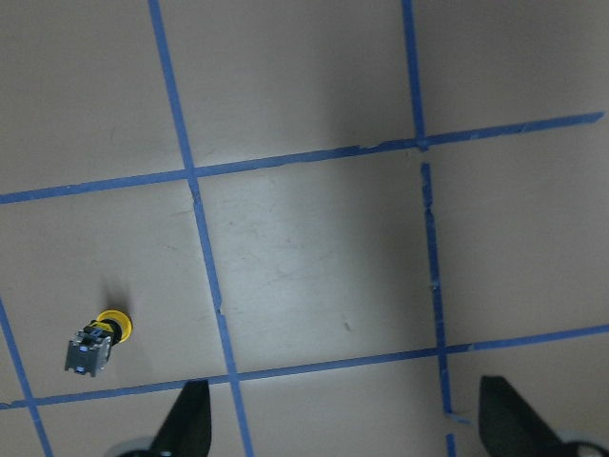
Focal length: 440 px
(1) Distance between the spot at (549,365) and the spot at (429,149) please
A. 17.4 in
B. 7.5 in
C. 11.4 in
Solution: C. 11.4 in
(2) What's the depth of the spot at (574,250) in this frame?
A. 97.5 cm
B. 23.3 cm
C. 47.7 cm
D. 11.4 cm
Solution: C. 47.7 cm
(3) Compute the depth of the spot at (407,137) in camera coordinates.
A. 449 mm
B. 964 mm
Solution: A. 449 mm
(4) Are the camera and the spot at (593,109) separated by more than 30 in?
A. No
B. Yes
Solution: A. No
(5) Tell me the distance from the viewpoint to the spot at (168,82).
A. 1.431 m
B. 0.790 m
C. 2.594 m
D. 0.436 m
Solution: D. 0.436 m
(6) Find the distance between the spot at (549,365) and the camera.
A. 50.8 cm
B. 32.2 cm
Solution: A. 50.8 cm
